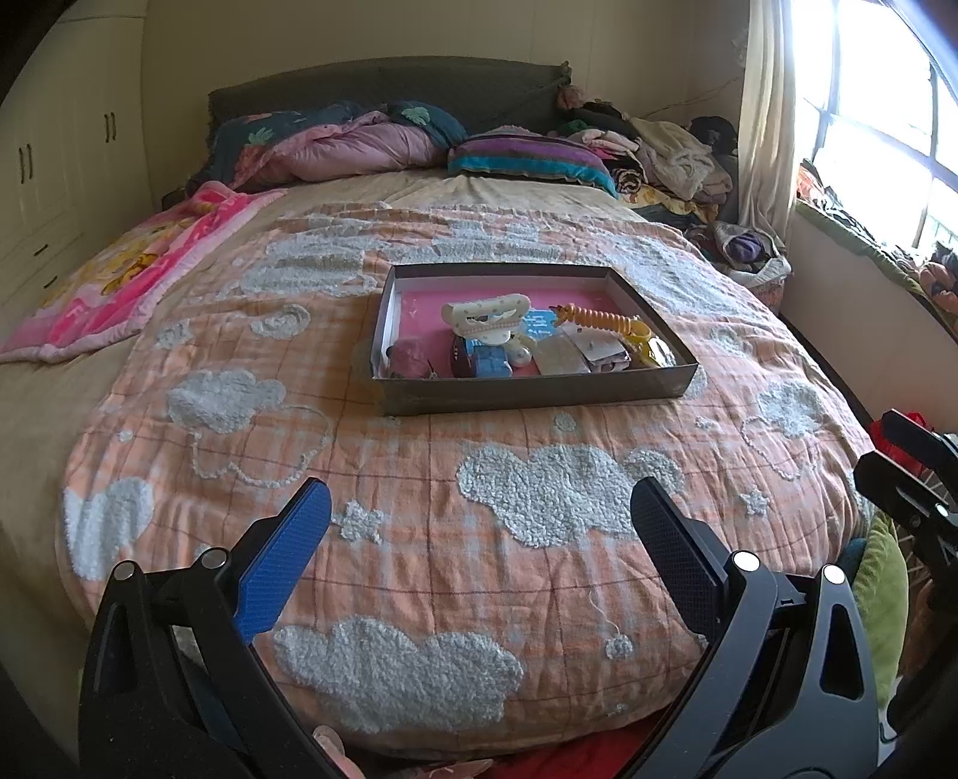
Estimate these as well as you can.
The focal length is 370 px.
Any idea how wide the cream comb-like clip at (490, 320) is? Reply in plain English.
Measured across, the cream comb-like clip at (490, 320) comes to 39 mm.

Give me the range from the camera to the shallow grey box at (397, 396). Reply in plain English.
The camera sees the shallow grey box at (397, 396) at a depth of 286 mm.

